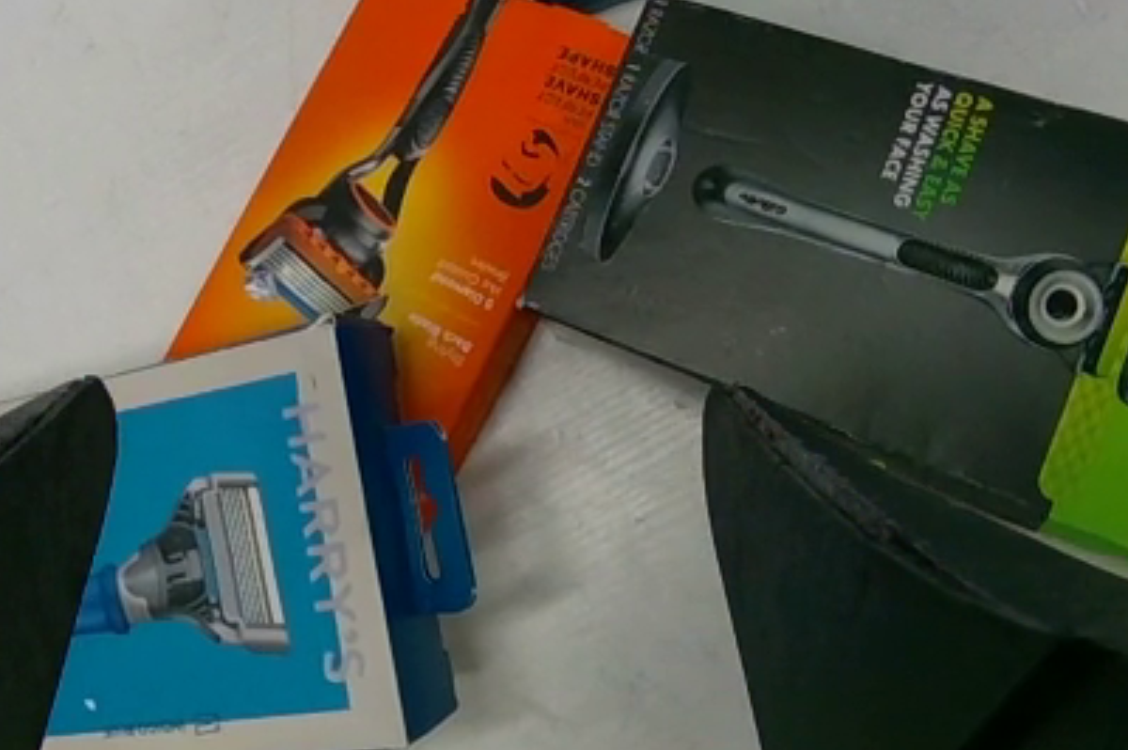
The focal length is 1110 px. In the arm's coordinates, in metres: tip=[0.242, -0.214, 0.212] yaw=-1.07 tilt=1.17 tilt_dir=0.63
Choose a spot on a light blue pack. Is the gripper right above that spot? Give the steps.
Light blue pack: pixel (280, 570)
Spot straight below the gripper: (623, 503)
Offset right in the image ~ -0.085 m
Offset up in the image ~ -0.022 m
Image right, in the arm's axes = (cos(yaw), sin(yaw)) = (cos(-1.07), sin(-1.07)) = (0.480, -0.877)
Image up, in the arm's axes = (-sin(yaw), cos(yaw)) = (0.877, 0.480)
Move = offset right * image right + offset up * image up = -0.085 * (0.480, -0.877) + (-0.022) * (0.877, 0.480) = (-0.060, 0.064) m
Goal = tip + move = (0.242, -0.214) + (-0.060, 0.064) = (0.182, -0.150) m
Length of the move = sqrt((-0.060)**2 + 0.064**2) = 0.088 m
Lined up (within 0.02 m)? 0.088 >= 0.02, so no
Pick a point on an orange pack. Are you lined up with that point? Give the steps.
Orange pack: pixel (407, 198)
Spot straight below the gripper: (623, 503)
Offset right in the image ~ -0.061 m
Offset up in the image ~ 0.092 m
Image right, in the arm's axes = (cos(yaw), sin(yaw)) = (cos(-1.07), sin(-1.07)) = (0.480, -0.877)
Image up, in the arm's axes = (-sin(yaw), cos(yaw)) = (0.877, 0.480)
Move = offset right * image right + offset up * image up = -0.061 * (0.480, -0.877) + 0.092 * (0.877, 0.480) = (0.051, 0.098) m
Goal = tip + move = (0.242, -0.214) + (0.051, 0.098) = (0.293, -0.116) m
Length of the move = sqrt(0.051**2 + 0.098**2) = 0.110 m
Lined up (within 0.02 m)? 0.110 >= 0.02, so no
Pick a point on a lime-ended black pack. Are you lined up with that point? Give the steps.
Lime-ended black pack: pixel (1078, 320)
Spot straight below the gripper: (623, 503)
Offset right in the image ~ 0.116 m
Offset up in the image ~ 0.037 m
Image right, in the arm's axes = (cos(yaw), sin(yaw)) = (cos(-1.07), sin(-1.07)) = (0.480, -0.877)
Image up, in the arm's axes = (-sin(yaw), cos(yaw)) = (0.877, 0.480)
Move = offset right * image right + offset up * image up = 0.116 * (0.480, -0.877) + 0.037 * (0.877, 0.480) = (0.088, -0.084) m
Goal = tip + move = (0.242, -0.214) + (0.088, -0.084) = (0.330, -0.298) m
Length of the move = sqrt(0.088**2 + (-0.084)**2) = 0.122 m
Lined up (within 0.02 m)? 0.122 >= 0.02, so no
